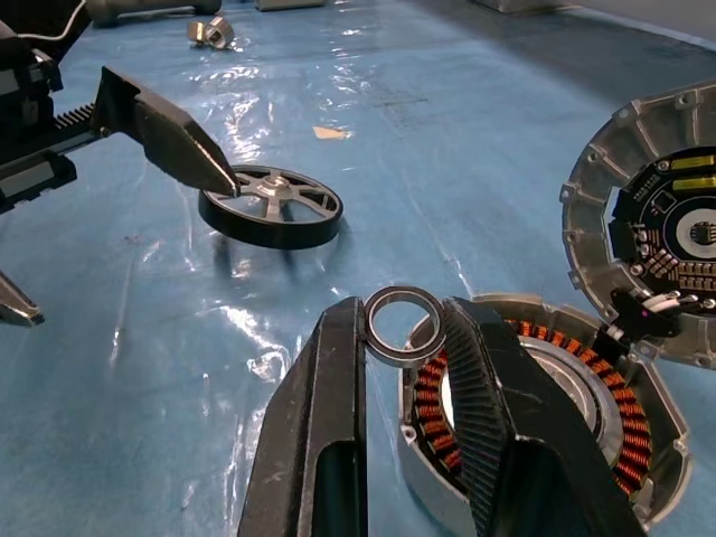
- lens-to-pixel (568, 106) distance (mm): 388
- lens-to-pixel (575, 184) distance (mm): 156
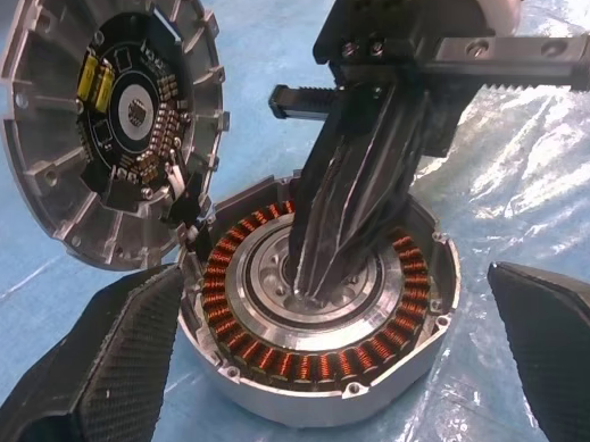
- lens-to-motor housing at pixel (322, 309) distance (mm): 136
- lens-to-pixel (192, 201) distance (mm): 150
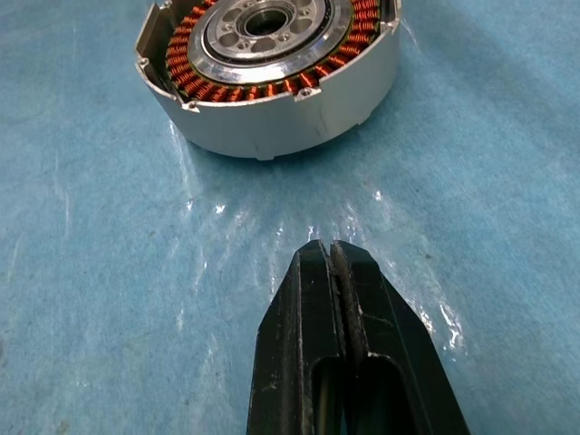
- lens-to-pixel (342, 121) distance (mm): 113
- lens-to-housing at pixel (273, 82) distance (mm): 115
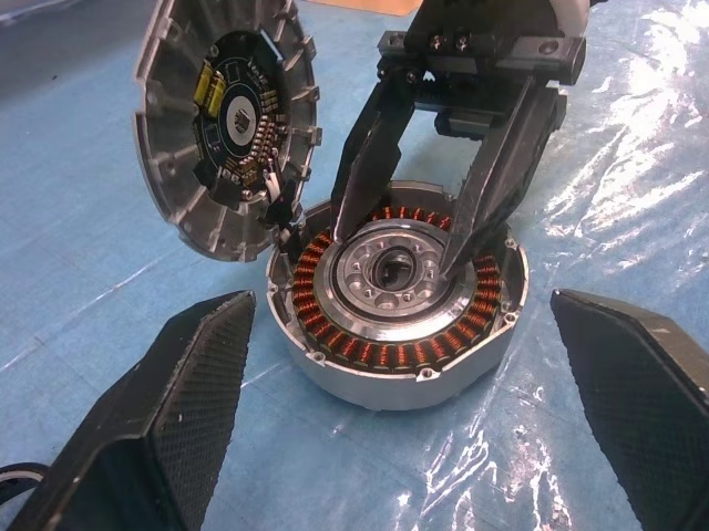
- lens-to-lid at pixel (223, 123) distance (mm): 136
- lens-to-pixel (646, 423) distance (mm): 68
